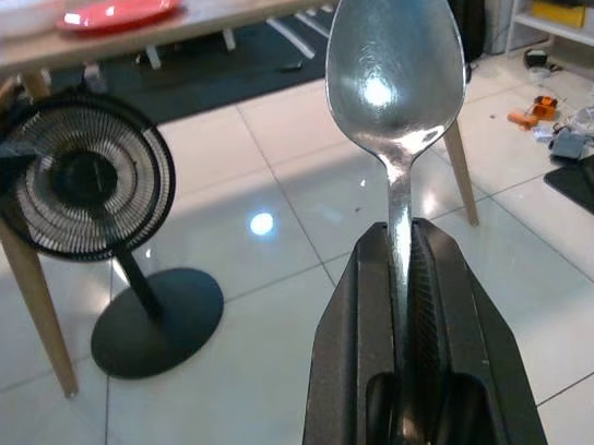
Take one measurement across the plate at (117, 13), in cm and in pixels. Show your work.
Real span ~ 19.1 cm
Edges: (56, 22), (178, 6)
Apparent span = sqrt((178 - 56)**2 + (22 - 6)**2) = 123 px
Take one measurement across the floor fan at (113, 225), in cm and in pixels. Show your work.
Real span ~ 57.9 cm
Edges: (35, 104), (195, 352)
Apparent span = sqrt((195 - 35)**2 + (352 - 104)**2) = 295 px
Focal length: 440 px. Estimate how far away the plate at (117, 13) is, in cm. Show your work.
Depth = focal length * real span / apparent span = 440 * 19.1 / 123 = 68.3 cm
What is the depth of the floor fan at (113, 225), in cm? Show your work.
Depth = focal length * real span / apparent span = 440 * 57.9 / 295 = 86.4 cm
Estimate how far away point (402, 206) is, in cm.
9.9
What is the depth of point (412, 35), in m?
0.13
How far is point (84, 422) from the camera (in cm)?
87.1
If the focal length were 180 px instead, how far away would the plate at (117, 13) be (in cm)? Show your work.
Depth = focal length * real span / apparent span = 180 * 19.1 / 123 = 28.0 cm
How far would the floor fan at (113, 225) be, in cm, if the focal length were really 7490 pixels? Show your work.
Depth = focal length * real span / apparent span = 7490 * 57.9 / 295 = 1470.1 cm
